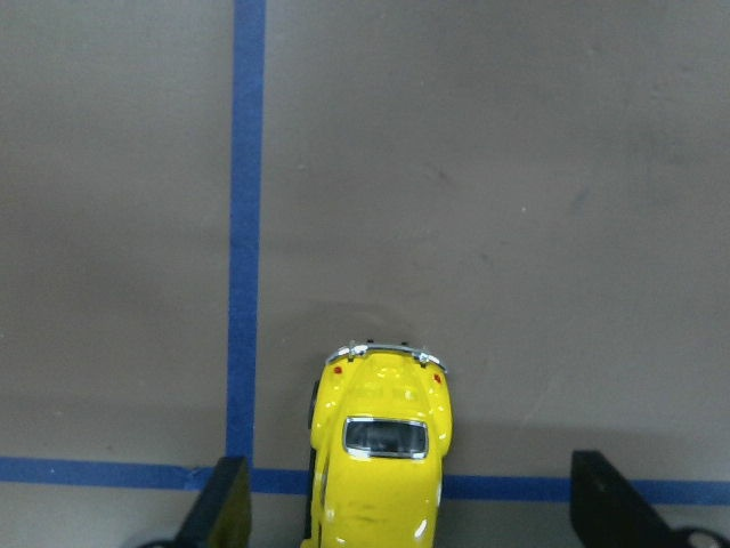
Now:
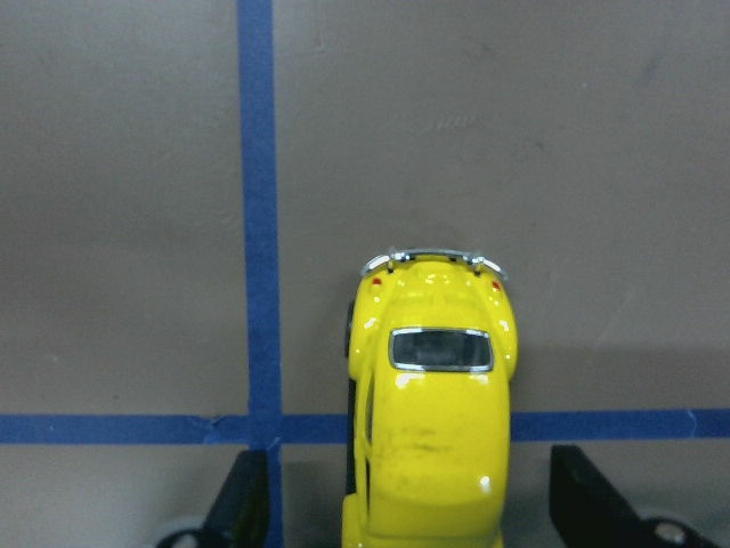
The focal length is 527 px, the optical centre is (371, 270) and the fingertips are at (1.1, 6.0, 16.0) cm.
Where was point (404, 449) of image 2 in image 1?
[350, 519]
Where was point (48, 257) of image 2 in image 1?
[58, 328]
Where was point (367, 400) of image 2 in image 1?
[323, 471]
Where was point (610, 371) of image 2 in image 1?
[534, 445]
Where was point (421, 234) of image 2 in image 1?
[379, 324]
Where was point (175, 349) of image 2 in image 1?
[163, 410]
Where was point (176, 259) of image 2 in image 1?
[168, 335]
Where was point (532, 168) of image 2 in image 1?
[476, 275]
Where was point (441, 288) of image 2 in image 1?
[391, 381]
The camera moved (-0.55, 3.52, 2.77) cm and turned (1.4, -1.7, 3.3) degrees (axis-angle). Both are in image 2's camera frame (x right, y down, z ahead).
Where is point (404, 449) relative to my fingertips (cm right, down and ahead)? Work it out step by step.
In image 1: (350, 519)
Lens distortion: small
Corrected for the turn = (350, 519) rotated by (-1.4, 1.7, -3.3) degrees = (380, 535)
Parallax in y = 535 - 449 = 86 px
Pixels from centre = 535 - 270 = 265 px
Depth = (focal length · move down - pixels from centre · move ahead) / parallax = (527 · 3.52 - 265 · 2.77) / 86 = (1855.04 - 734.05) / 86 = 1120.99 / 86 = 13.0 cm
Right of the camera = (x - centre x) · depth / focal length = (404 - 371) · 13.0 / 527 = 0.8 cm
Down from the camera = (y - centre y) · depth / focal length = (449 - 270) · 13.0 / 527 = 4.4 cm
Offset = (right, down, depth) - fingertips = (0.8, 4.4, 13.0) - (1.1, 6.0, 16.0) = (-0.3, -1.6, -3.0) cm
Between the fingers? maybe
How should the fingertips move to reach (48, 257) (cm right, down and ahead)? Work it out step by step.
In image 1: (58, 328)
Lens distortion: small
Corrected for the turn = (58, 328) rotated by (-1.4, 1.7, -3.3) degrees = (82, 357)
Parallax in y = 357 - 257 = 100 px
Pixels from centre = 357 - 270 = 87 px
Depth = (focal length · move down - pixels from centre · move ahead) / parallax = (527 · 3.52 - 87 · 2.77) / 100 = (1855.04 - 240.99) / 100 = 1614.05 / 100 = 16.1 cm
Right of the camera = (x - centre x) · depth / focal length = (48 - 371) · 16.1 / 527 = -9.9 cm
Down from the camera = (y - centre y) · depth / focal length = (257 - 270) · 16.1 / 527 = -0.4 cm
Offset = (right, down, depth) - fingertips = (-9.9, -0.4, 16.1) - (1.1, 6.0, 16.0) = (-11.0, -6.4, 0.1) cm
Between the fingers? no
